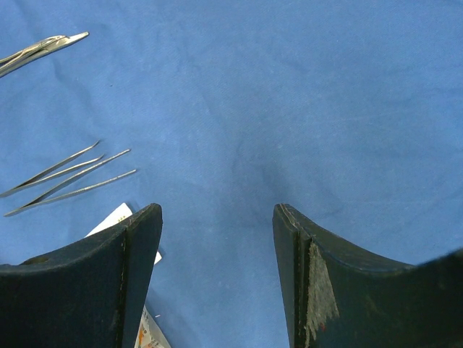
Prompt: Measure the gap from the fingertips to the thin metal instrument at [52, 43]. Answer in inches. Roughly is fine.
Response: 10

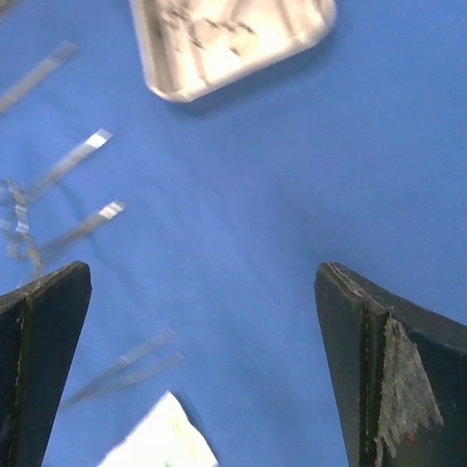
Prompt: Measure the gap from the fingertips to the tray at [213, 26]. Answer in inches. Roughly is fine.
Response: 13

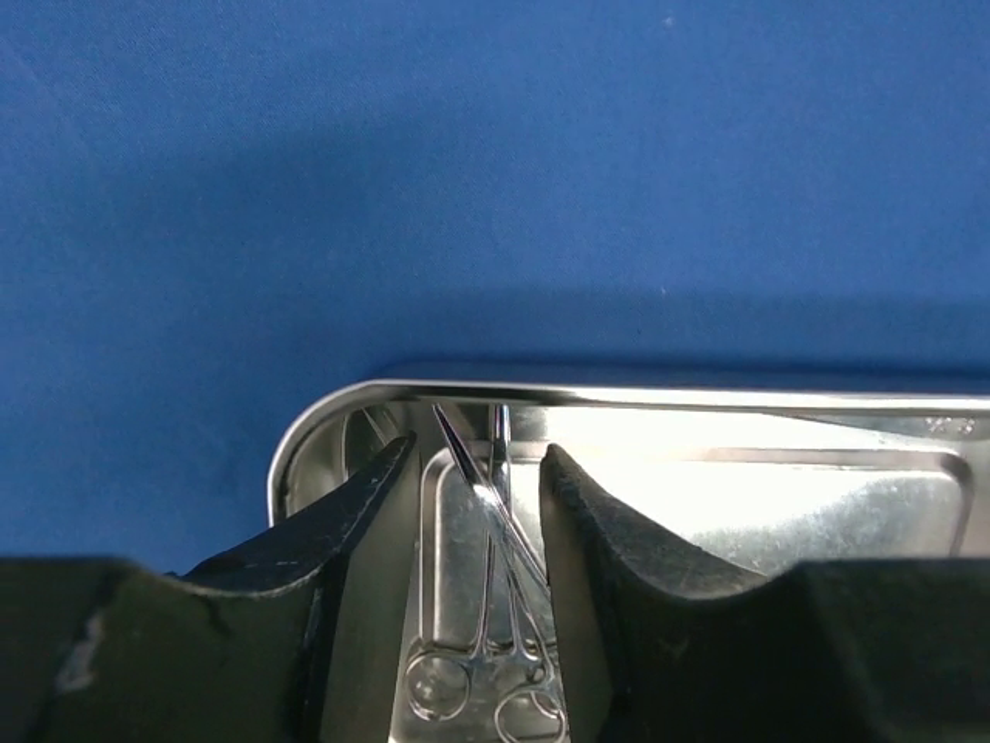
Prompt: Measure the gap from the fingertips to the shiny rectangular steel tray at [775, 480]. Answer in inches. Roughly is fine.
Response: 4

